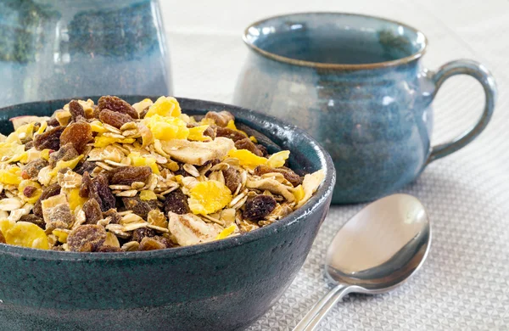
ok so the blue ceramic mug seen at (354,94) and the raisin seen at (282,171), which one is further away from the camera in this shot blue ceramic mug
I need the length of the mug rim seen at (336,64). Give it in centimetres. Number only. 8.4
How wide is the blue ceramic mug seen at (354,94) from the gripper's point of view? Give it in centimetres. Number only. 8.8
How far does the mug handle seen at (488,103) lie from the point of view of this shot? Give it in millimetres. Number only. 472
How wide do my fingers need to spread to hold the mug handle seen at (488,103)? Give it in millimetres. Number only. 29
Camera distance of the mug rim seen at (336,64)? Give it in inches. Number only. 17.6
